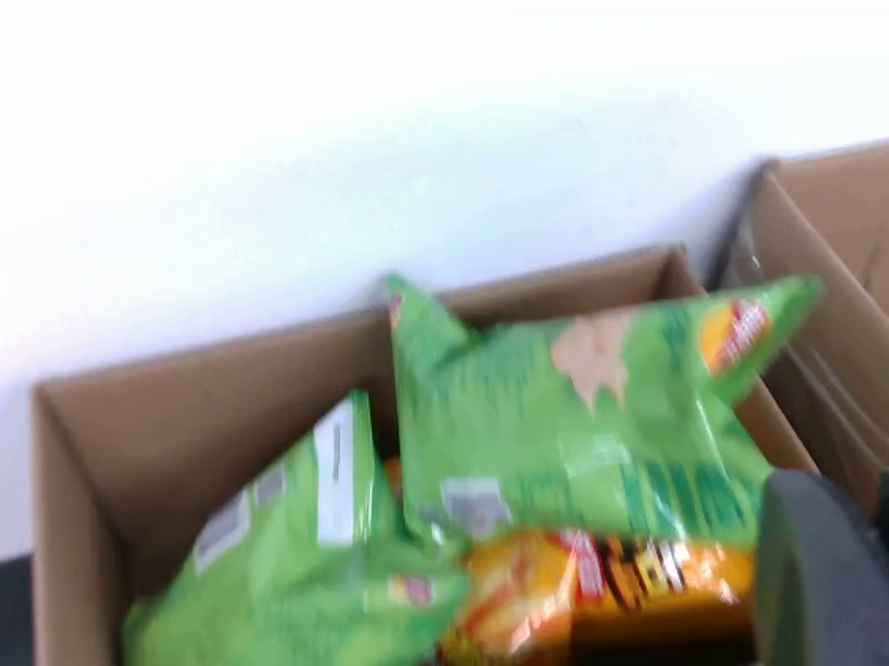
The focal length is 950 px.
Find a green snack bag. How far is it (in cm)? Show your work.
Pixel: (595, 421)
Opposite edges: (604, 532), (605, 312)
Apparent size = √((605 − 604)² + (532 − 312)²) = 220 px
Actual size ≈ 8.6 cm
Depth = focal length × actual size / apparent size = 950 × 8.6 / 220 = 37.1 cm
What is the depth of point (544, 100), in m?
0.410
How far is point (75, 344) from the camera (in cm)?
42.6
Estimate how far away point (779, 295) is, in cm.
35.7
